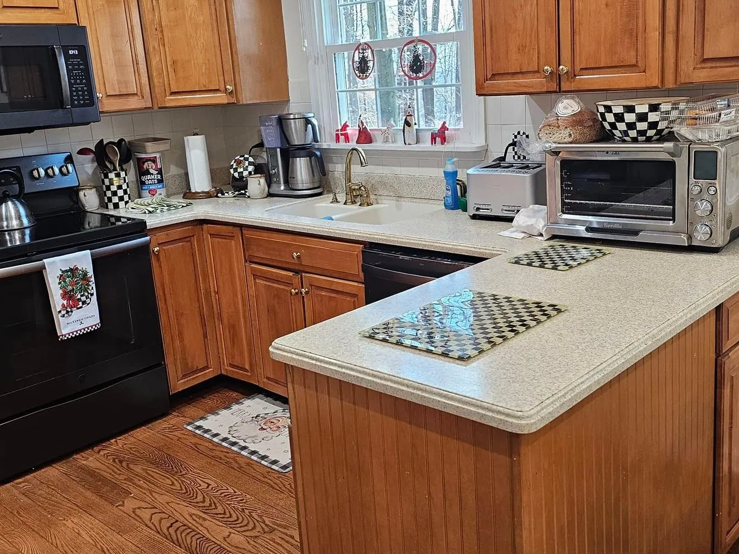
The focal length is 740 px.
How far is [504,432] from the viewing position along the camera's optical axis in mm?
1268

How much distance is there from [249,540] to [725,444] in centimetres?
151

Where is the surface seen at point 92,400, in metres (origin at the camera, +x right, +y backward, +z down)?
(-1.15, -3.16, 0.51)

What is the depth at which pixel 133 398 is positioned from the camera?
10.8 ft

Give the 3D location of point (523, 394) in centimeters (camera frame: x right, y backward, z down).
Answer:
(27, -127, 20)

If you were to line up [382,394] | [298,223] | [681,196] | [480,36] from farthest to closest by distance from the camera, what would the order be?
[298,223], [480,36], [681,196], [382,394]

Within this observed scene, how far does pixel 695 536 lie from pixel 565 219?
3.23 ft

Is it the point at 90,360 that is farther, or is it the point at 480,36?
the point at 90,360

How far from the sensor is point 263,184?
3.73 meters

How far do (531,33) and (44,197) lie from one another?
7.78 feet

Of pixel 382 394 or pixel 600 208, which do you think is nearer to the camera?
pixel 382 394

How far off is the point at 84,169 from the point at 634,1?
2.70m

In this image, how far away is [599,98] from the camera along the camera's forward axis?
2.63 metres

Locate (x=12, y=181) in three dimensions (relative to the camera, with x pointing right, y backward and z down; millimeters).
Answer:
(-1588, -3351, -431)

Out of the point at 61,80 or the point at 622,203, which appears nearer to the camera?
the point at 622,203

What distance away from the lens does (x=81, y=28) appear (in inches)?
127

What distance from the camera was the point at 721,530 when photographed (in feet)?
6.58

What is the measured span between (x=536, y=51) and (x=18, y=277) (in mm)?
2070

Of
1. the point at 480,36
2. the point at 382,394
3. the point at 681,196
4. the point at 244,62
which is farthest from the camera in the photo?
the point at 244,62

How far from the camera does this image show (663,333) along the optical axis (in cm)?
154

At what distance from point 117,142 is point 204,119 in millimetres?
564

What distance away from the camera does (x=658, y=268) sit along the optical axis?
78.2 inches

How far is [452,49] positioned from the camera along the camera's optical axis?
3.18 m
